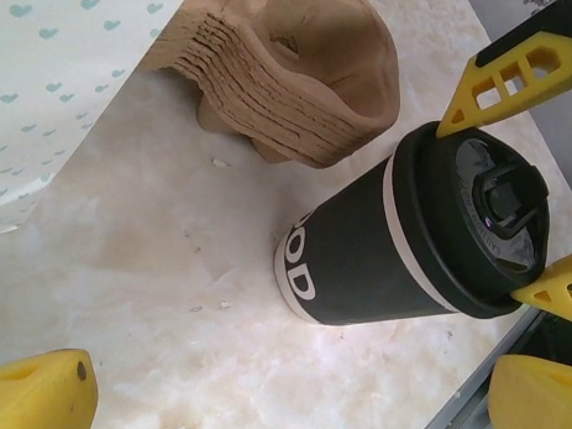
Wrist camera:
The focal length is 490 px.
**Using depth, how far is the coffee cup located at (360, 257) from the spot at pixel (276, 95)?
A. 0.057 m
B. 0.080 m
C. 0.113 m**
B

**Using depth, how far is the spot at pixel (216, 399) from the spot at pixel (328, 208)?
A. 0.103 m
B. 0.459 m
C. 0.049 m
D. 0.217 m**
A

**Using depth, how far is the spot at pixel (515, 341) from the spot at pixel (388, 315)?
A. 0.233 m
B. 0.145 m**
A

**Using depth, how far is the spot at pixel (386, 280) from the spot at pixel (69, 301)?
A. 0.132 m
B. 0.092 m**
A

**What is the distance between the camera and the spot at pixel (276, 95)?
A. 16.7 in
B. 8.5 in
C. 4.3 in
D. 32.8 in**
B

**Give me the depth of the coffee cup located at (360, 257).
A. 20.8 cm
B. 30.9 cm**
A

